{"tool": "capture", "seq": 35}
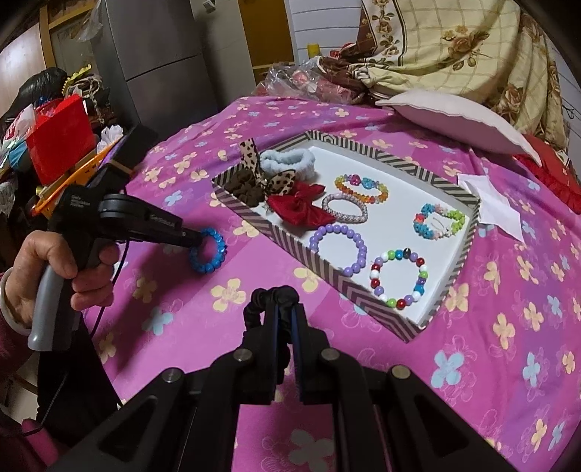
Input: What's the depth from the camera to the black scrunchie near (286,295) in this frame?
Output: Roughly 0.128 meters.
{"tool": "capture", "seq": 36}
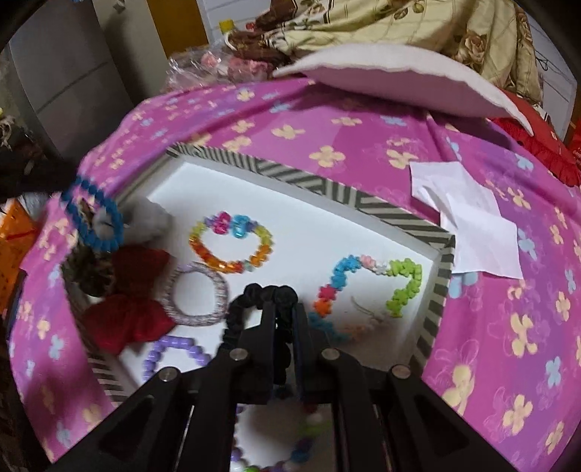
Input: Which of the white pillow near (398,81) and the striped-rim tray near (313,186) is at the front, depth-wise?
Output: The striped-rim tray is closer.
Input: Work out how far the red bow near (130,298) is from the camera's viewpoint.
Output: Its depth is about 0.147 meters.
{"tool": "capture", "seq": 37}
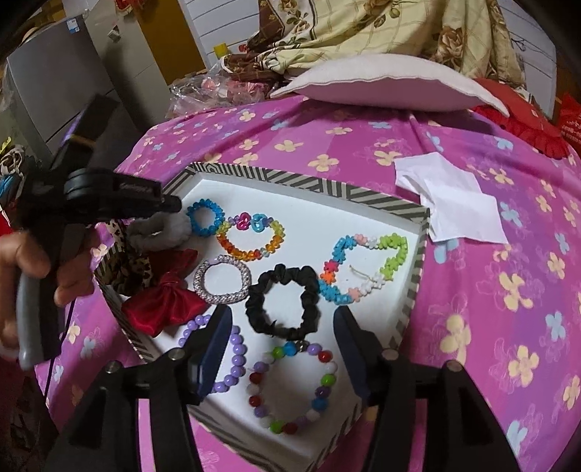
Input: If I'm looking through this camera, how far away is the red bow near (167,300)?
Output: The camera is 0.181 meters from the red bow near (167,300).
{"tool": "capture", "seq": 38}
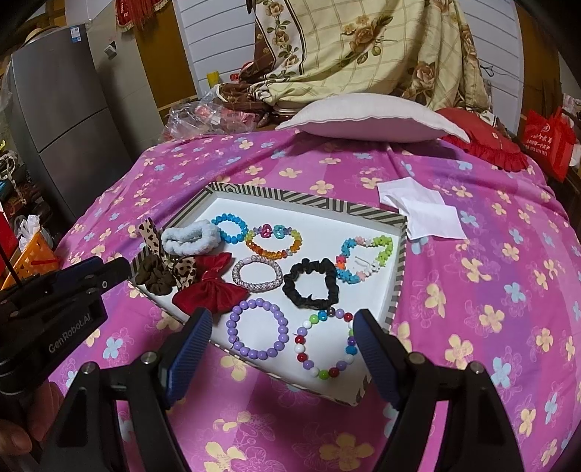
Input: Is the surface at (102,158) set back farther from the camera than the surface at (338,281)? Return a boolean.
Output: true
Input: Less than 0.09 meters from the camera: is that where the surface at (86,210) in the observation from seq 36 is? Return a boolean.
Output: false
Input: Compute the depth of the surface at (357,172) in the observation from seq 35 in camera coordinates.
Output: Somewhere near 0.351 meters.
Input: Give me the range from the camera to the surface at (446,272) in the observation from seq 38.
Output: It's about 0.237 meters away.
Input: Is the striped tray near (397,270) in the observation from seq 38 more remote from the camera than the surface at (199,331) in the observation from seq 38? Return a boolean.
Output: true
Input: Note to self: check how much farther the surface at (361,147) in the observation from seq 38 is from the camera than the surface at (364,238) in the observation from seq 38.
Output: 0.220 meters, approximately.
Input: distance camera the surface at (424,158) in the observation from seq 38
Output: Somewhere near 0.410 meters.
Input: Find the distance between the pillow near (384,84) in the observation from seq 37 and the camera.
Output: Roughly 0.288 meters from the viewpoint.
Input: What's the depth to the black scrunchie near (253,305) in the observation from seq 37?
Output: Approximately 0.179 meters.
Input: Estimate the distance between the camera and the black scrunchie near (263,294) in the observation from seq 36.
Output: It's roughly 0.136 meters from the lens.
